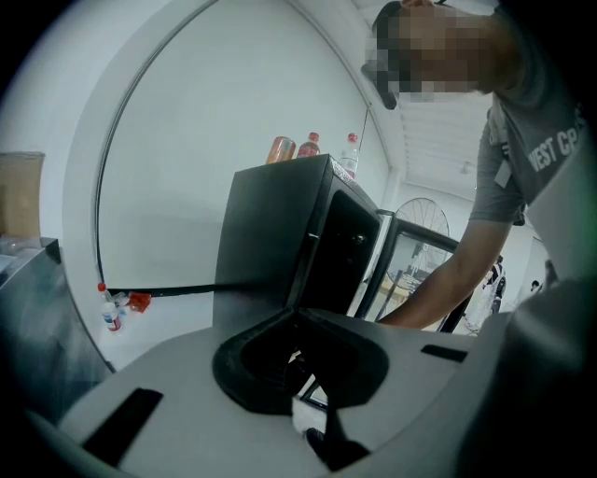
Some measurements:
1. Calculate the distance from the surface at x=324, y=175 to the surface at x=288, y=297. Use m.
0.172
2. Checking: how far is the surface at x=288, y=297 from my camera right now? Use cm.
19.2
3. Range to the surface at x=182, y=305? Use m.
0.579
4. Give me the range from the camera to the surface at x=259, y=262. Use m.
0.244
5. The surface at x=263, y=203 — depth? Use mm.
253
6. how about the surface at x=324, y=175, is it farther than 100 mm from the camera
yes
